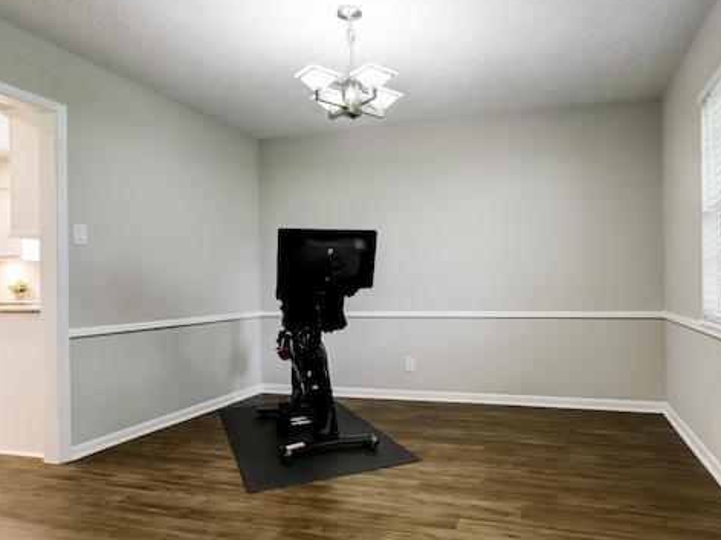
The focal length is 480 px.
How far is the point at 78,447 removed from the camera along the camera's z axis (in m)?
2.98

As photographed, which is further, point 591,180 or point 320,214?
point 320,214

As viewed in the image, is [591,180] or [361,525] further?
[591,180]

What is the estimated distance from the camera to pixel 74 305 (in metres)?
3.01

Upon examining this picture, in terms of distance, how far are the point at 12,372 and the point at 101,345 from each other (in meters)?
0.52

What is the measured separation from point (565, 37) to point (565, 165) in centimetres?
127

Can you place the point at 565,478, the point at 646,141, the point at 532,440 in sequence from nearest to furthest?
the point at 565,478 → the point at 532,440 → the point at 646,141

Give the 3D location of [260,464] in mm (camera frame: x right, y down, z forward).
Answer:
(-549, 1092, 2720)

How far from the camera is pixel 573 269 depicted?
3678 millimetres

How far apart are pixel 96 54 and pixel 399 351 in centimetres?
300

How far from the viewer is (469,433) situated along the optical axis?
3110mm

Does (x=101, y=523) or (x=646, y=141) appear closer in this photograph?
(x=101, y=523)

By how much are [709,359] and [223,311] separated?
11.8ft

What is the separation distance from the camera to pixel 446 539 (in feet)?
5.96

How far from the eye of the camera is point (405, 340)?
418cm

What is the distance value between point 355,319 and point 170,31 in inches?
101

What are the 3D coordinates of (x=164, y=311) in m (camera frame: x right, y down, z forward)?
(-1.41, 0.31, 3.65)

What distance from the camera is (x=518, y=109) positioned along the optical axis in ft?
12.4

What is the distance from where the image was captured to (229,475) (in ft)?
8.51

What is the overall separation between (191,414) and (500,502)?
2.60 m

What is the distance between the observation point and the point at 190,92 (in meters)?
3.62

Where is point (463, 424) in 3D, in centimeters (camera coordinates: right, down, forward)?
(74, 111, 333)

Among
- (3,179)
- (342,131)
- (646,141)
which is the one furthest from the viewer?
(3,179)
